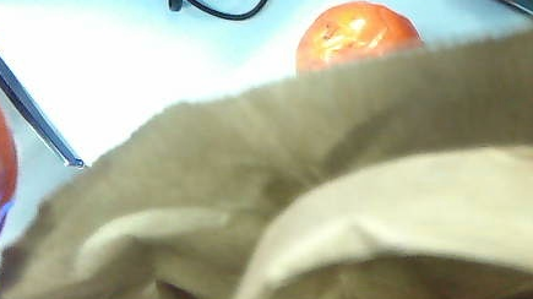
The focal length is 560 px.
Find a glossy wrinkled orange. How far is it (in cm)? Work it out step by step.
Position in the image: (355, 31)
Edges: (299, 44), (407, 19)
Size in pixels = √((407 - 299)² + (44 - 19)²) = 111 px
Real size ≈ 6.6 cm
Depth = focal length × real size / size in pixels = 560 × 6.6 / 111 = 33.3 cm
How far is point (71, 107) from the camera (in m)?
0.445
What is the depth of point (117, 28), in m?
0.443
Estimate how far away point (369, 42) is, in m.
0.315
